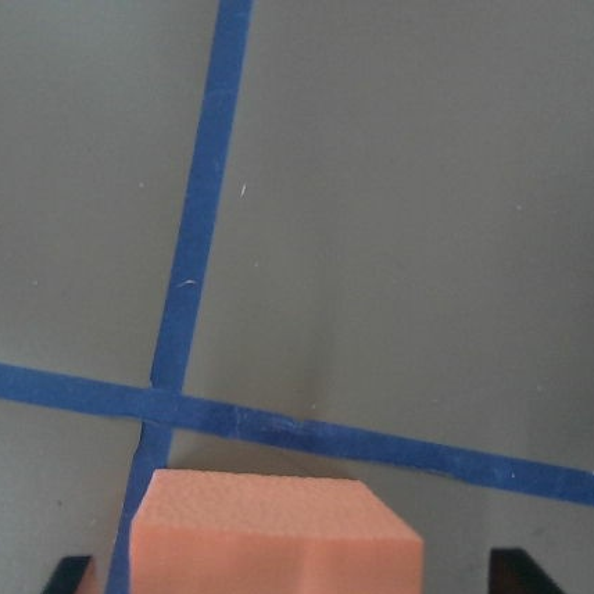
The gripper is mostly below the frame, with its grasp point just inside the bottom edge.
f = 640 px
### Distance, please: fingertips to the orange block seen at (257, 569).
0.039 m

